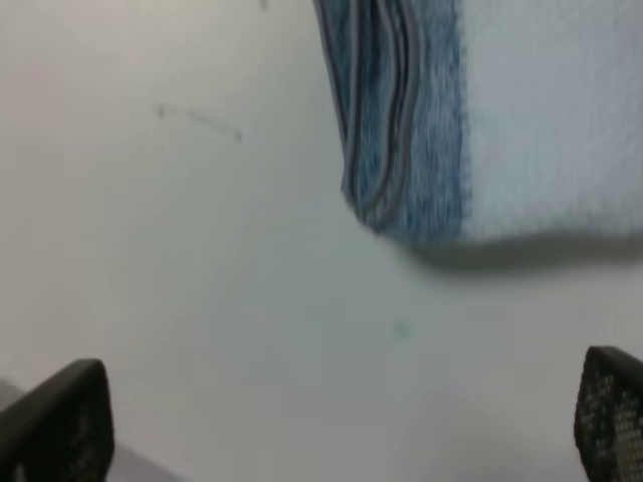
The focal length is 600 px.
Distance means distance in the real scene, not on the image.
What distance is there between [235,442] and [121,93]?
227mm

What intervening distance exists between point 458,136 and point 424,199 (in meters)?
0.035

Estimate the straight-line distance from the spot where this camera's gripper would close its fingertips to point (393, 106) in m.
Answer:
0.197

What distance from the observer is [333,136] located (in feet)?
1.193

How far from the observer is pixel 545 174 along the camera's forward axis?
0.281 m

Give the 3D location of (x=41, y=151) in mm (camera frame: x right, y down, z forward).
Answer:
(-169, -57, 373)

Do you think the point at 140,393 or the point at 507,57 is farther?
the point at 140,393

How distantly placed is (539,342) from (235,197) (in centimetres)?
20.5

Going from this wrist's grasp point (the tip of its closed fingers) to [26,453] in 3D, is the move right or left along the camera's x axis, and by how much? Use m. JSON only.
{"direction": "left", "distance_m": 0.048}

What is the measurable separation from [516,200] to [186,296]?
8.13 inches

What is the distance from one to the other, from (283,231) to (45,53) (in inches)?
6.98

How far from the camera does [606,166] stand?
0.278 meters

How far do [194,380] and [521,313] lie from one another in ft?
0.678

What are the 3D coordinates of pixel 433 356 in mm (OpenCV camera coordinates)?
(71, 69, 374)

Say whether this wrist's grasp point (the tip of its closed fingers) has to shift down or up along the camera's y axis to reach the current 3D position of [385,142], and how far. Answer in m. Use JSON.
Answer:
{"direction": "up", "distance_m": 0.080}

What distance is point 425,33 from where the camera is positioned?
29.2 centimetres

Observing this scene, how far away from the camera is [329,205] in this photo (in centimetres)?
36.8

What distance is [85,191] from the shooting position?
374 millimetres

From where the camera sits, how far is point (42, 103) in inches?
14.54

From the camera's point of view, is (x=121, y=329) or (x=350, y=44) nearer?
(x=350, y=44)

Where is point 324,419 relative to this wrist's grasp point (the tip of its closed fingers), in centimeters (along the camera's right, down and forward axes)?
(-0.1, 7.9, 26.2)

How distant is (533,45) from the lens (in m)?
0.290

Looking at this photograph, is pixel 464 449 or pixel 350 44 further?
pixel 464 449

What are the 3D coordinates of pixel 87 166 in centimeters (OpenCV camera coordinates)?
(-14.1, -4.8, 37.2)

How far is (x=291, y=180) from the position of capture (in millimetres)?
367
